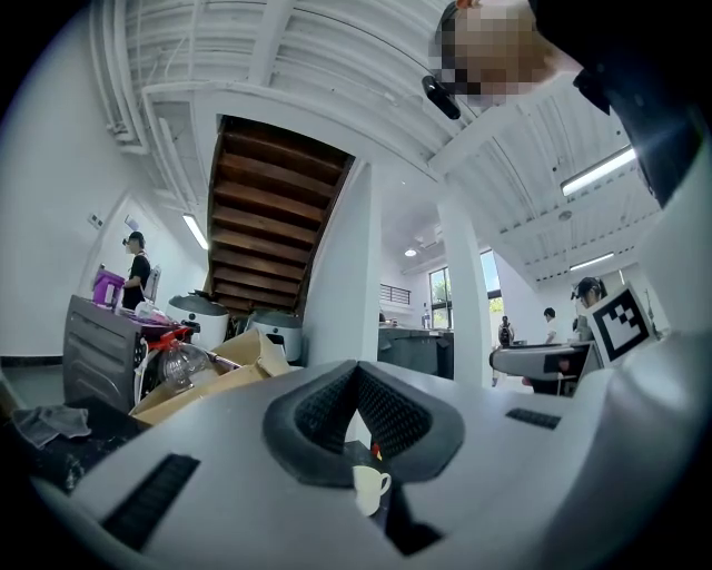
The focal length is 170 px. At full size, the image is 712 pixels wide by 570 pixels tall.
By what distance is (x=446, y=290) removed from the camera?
5319 mm

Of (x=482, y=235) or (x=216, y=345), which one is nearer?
(x=216, y=345)

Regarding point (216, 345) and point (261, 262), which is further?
point (261, 262)

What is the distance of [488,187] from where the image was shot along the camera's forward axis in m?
1.509

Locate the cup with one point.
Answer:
(368,490)

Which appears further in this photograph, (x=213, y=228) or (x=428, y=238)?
(x=428, y=238)

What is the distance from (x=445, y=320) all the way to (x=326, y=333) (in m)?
5.292

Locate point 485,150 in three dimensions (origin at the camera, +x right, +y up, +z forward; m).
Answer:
(1.254, 1.271, 1.126)

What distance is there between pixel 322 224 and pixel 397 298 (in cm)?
484.9

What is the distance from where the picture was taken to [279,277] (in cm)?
211.7

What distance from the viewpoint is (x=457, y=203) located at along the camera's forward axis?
1.409 m

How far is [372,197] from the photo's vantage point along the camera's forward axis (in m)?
1.142

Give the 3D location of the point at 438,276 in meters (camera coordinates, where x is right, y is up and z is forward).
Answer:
(3.003, 0.197, 5.701)

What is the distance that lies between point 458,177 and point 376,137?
1.074 m

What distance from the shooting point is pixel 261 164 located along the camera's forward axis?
1.245 m

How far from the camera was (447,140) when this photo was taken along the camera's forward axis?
3.809 ft

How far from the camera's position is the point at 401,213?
12.438 feet

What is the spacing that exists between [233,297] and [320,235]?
1595 millimetres
